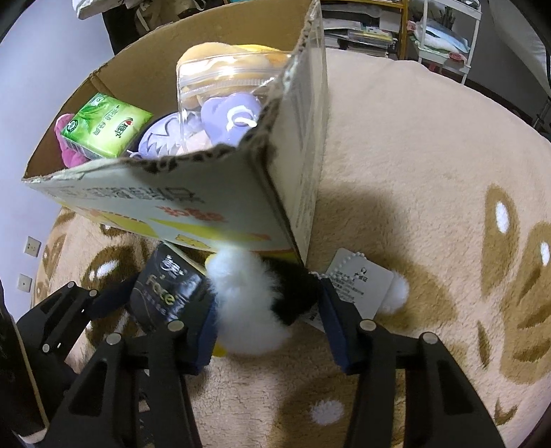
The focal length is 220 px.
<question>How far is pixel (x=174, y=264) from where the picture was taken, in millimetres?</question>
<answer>Around 133mm.</answer>
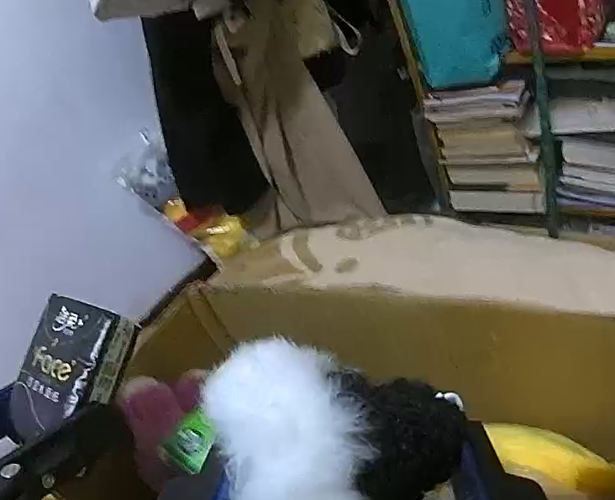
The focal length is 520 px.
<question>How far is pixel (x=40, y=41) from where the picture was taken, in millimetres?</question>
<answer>Around 988mm.</answer>
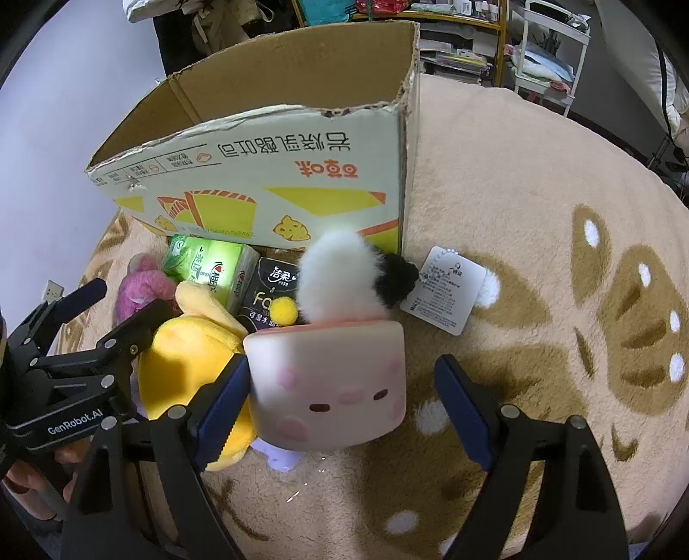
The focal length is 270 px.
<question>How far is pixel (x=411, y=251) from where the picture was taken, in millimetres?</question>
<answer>Around 170mm.</answer>
